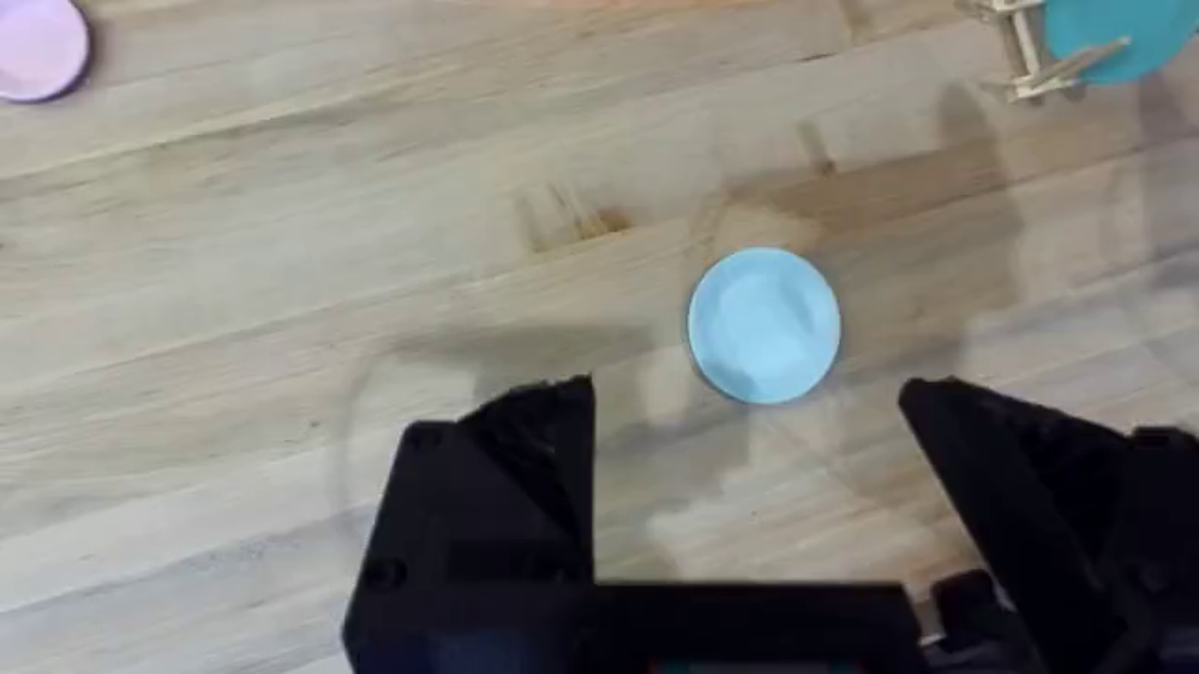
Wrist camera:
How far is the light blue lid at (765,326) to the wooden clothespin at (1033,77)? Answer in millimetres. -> 286 millimeters
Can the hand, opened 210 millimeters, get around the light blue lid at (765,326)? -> yes
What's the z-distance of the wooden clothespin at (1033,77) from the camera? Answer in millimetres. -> 524 millimeters
